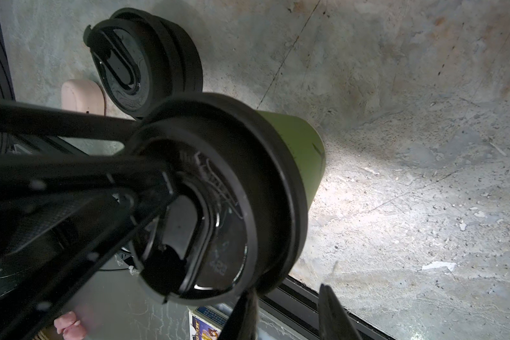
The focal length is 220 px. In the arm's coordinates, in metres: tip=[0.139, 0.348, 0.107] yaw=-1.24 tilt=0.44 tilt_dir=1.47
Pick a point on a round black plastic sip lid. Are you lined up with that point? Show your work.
Round black plastic sip lid: pixel (241, 188)
Going straight down, the gripper lands at: (332, 202)
Offset right in the picture ≈ -0.008 m
Offset up in the picture ≈ 0.051 m
Picture right, in the arm's axes = (cos(yaw), sin(yaw)) = (cos(-1.24), sin(-1.24)) = (0.325, -0.946)
Picture up, in the arm's axes = (-sin(yaw), cos(yaw)) = (0.946, 0.325)
Move = offset right · picture right + offset up · picture up = -0.008 · (0.325, -0.946) + 0.051 · (0.946, 0.325) = (0.046, 0.024) m
Goal = tip + move = (0.139, 0.348) + (0.046, 0.024) = (0.185, 0.372) m
Distance to move = √(0.046² + 0.024²) = 0.052 m
Lined up (within 0.02 m)? 0.052 ≥ 0.02, so no
